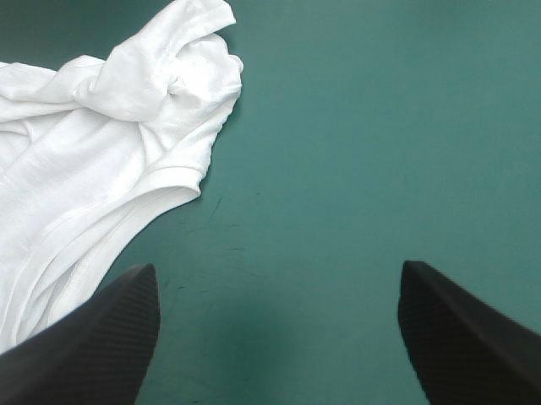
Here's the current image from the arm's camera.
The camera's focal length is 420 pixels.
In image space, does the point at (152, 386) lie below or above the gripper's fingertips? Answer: The point at (152, 386) appears below the gripper's fingertips in the photo.
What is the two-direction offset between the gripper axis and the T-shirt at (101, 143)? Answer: Shift 15.8 cm left and 3.0 cm down.
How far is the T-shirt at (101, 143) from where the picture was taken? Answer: Depth: 38.8 cm.
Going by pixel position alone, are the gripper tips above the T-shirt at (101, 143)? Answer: No.
